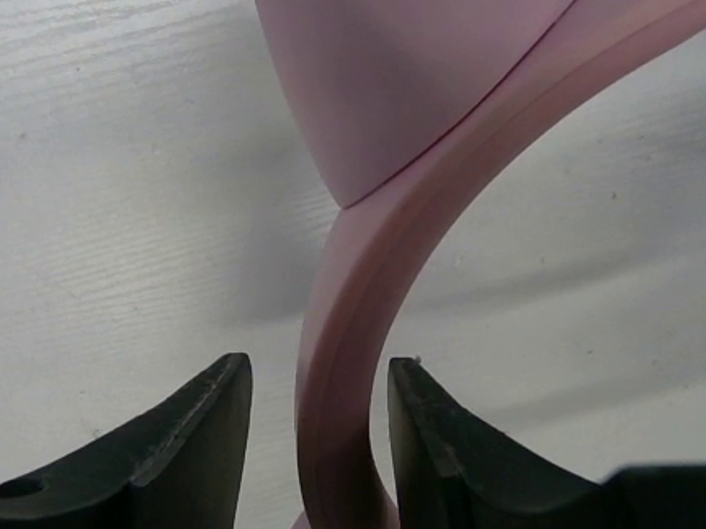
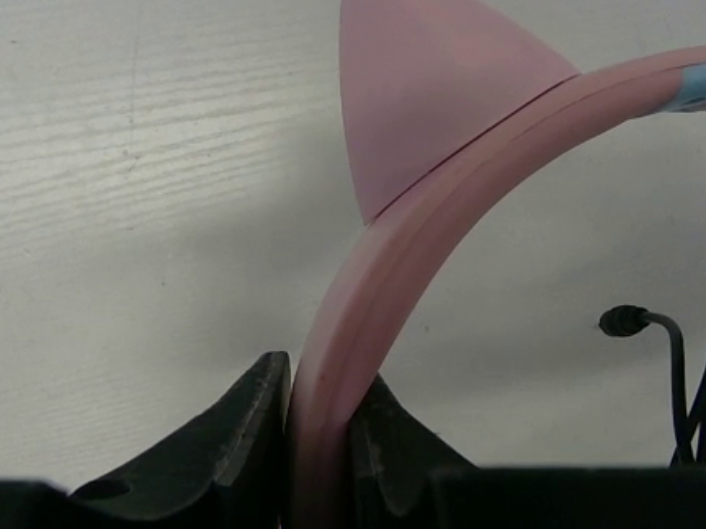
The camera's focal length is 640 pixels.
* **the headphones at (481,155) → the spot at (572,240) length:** 21.3 cm
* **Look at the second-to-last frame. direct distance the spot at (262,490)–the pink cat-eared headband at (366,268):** 22.6 cm
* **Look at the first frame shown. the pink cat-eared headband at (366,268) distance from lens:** 9.6 cm
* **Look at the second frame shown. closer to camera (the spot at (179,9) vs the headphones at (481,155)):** the headphones at (481,155)
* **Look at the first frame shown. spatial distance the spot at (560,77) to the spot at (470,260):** 19.1 cm
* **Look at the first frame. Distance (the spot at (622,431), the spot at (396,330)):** 13.4 cm
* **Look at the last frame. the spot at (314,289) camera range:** 28.2 cm
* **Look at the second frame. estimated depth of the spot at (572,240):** 30.0 cm
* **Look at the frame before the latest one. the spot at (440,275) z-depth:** 27.0 cm
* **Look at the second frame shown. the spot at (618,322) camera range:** 30.9 cm
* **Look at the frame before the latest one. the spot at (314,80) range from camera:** 9.8 cm
